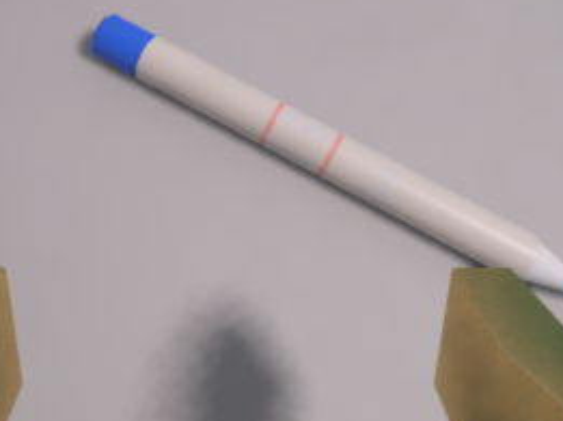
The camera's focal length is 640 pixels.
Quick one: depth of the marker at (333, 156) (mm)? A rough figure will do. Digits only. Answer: 156
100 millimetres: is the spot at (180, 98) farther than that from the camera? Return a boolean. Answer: true
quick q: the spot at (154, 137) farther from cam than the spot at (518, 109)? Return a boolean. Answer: false
